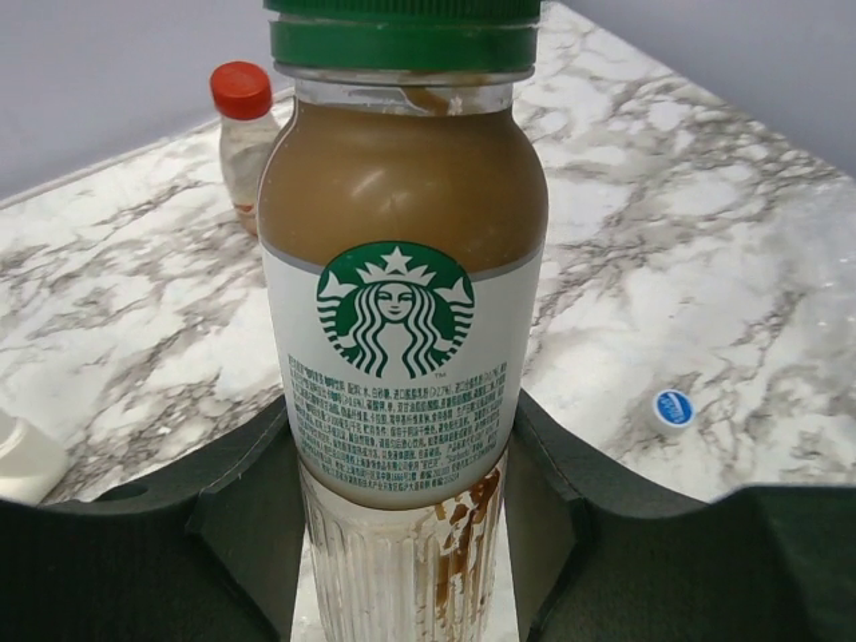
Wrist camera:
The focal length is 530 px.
In reality, the blue-white cap near (673, 415) is 2.9 centimetres wide.
As the crow flies, the blue-white cap near (673, 415) to the green cap near (425, 36) is 35.2 centimetres.
The distance from the camera to the blue-white cap near (673, 415) is 36.2 centimetres.
Seen from the camera, the green cap near (425, 36) lies at a depth of 6.9 centimetres.
